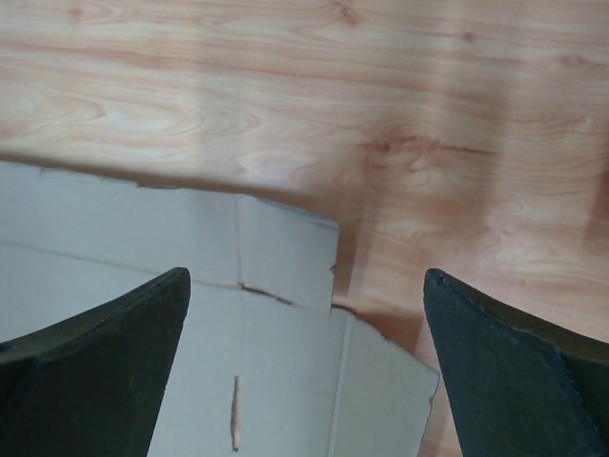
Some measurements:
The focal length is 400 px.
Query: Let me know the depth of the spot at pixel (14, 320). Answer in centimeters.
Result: 28.9 centimeters.
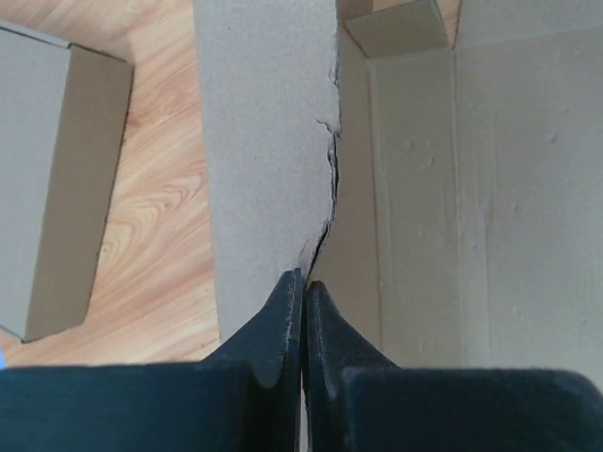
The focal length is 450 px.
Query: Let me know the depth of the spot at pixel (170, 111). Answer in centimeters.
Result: 38.7 centimeters.
